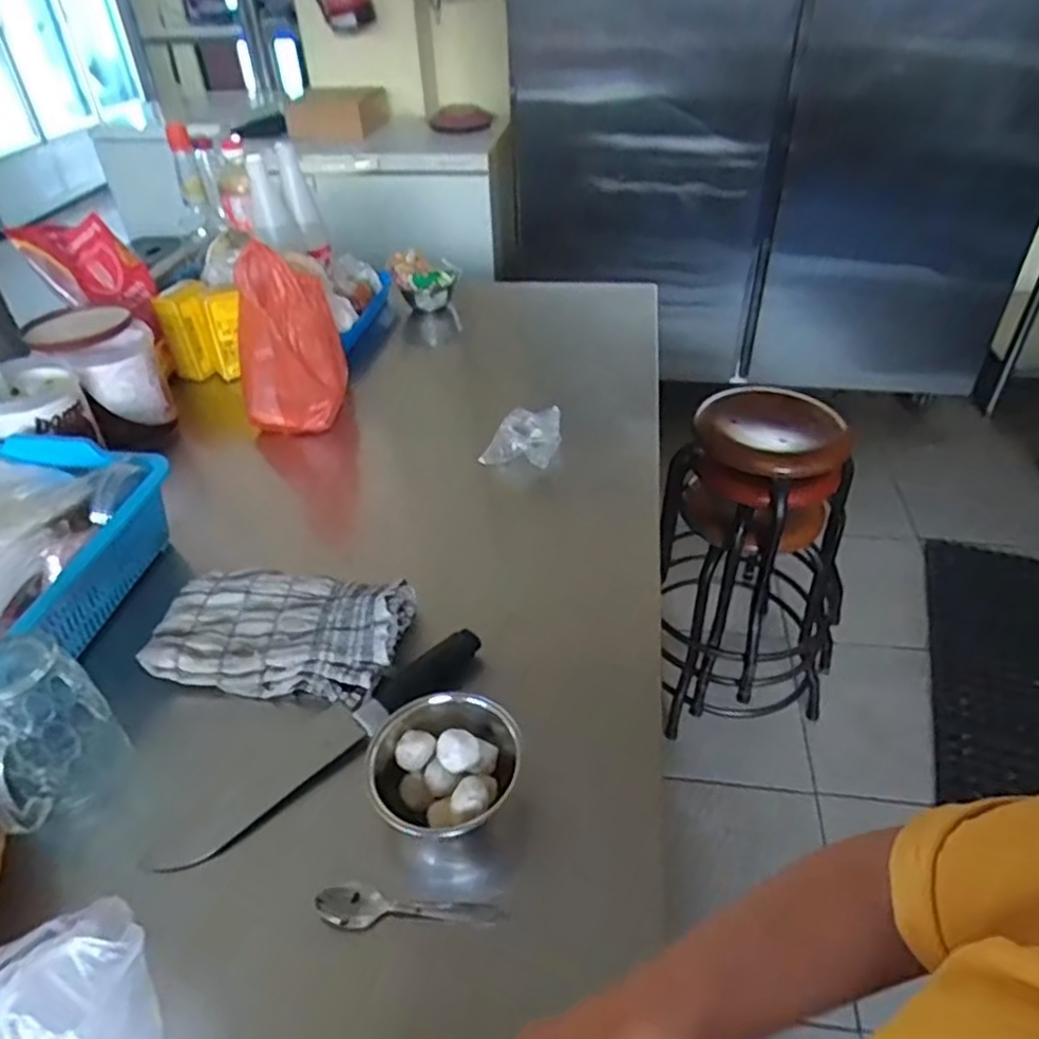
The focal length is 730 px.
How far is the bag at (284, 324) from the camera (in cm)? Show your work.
Endpoints: (255, 238), (271, 433)
True size: about 25.4 cm
Apparent size = sqrt((271 - 255)^2 + (433 - 238)^2) = 196 px
Depth = focal length * true size / apparent size = 730 * 25.4 / 196 = 94.6 cm
